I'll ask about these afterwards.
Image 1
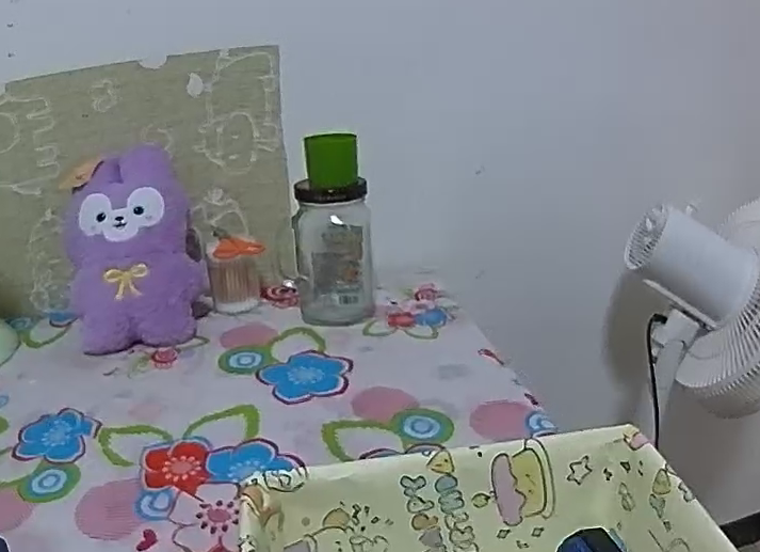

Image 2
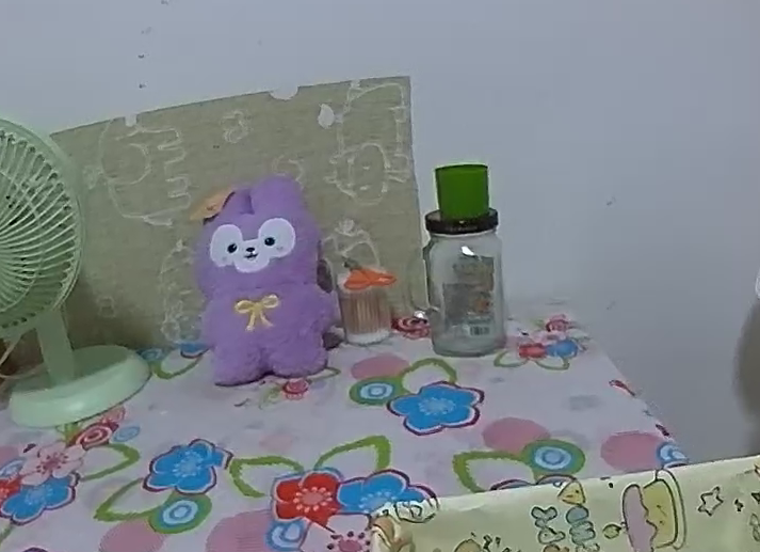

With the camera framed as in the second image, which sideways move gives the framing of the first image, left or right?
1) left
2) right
2)
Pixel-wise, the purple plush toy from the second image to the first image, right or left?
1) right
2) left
2)
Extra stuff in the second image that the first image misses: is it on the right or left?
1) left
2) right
1)
